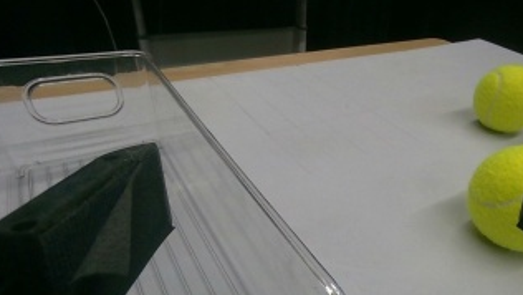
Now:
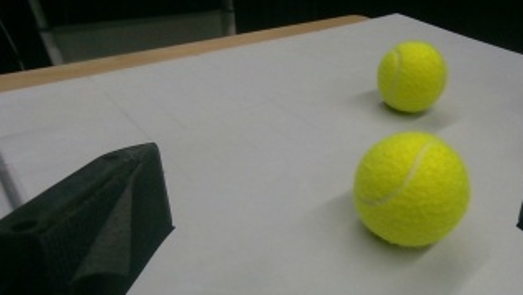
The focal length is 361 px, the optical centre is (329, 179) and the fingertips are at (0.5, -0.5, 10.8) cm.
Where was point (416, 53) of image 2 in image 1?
[518, 76]
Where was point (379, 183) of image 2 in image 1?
[503, 187]
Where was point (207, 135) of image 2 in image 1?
[318, 135]
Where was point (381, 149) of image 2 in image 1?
[504, 158]
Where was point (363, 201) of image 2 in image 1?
[481, 203]
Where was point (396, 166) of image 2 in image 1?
[521, 173]
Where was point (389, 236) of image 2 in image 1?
[503, 239]
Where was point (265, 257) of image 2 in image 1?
[383, 246]
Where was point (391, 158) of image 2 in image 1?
[515, 166]
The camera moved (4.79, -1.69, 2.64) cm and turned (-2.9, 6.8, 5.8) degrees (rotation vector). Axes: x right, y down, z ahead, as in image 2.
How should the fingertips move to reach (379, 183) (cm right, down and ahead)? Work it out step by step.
In image 1: (503, 187)
Lens distortion: small
With the camera's turn undone = (503, 187) rotated by (2.9, -6.8, -5.8) degrees = (452, 154)
Disparity in x = 452 − 379 = 73 px
Pixels from centre = 452 − 329 = 123 px
Depth = (focal length × move right − pixels from centre × move ahead) ÷ disparity = (361 × 4.79 − 123 × 2.64) ÷ 73 = (1729.19 − 324.72) ÷ 73 = 1404.47 ÷ 73 = 19.2 cm
Right of the camera = (x − centre x) × depth ÷ focal length = (379 − 329) × 19.2 ÷ 361 = 2.7 cm
Down from the camera = (y − centre y) × depth ÷ focal length = (183 − 179) × 19.2 ÷ 361 = 0.2 cm
Offset = (right, down, depth) − fingertips = (2.7, 0.2, 19.2) − (0.5, -0.5, 10.8) = (2.2, 0.7, 8.4) cm
Between the fingers? no
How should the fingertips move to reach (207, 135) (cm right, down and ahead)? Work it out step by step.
In image 1: (318, 135)
Lens distortion: small
With the camera's turn undone = (318, 135) rotated by (2.9, -6.8, -5.8) degrees = (269, 119)
Disparity in x = 269 − 207 = 62 px
Pixels from centre = 269 − 329 = -60 px
Depth = (focal length × move right − pixels from centre × move ahead) ÷ disparity = (361 × 4.79 − (-60) × 2.64) ÷ 62 = (1729.19 − (-158.4)) ÷ 62 = 1887.59 ÷ 62 = 30.4 cm
Right of the camera = (x − centre x) × depth ÷ focal length = (207 − 329) × 30.4 ÷ 361 = -10.3 cm
Down from the camera = (y − centre y) × depth ÷ focal length = (135 − 179) × 30.4 ÷ 361 = -3.7 cm
Offset = (right, down, depth) − fingertips = (-10.3, -3.7, 30.4) − (0.5, -0.5, 10.8) = (-10.8, -3.2, 19.6) cm
Between the fingers? no
